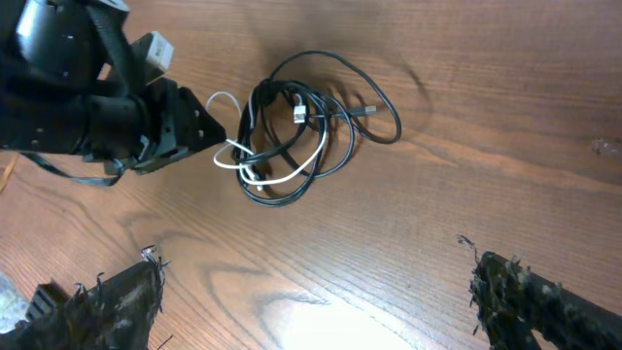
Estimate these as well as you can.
The distance of the surface at <522, 253> from the surface at <432, 28> is about 25.6 centimeters.
The distance of the surface at <527, 186> from the surface at <183, 227> is about 43.0 centimeters.
The distance of the surface at <66, 17> from the surface at <450, 166> is about 32.5 centimeters.
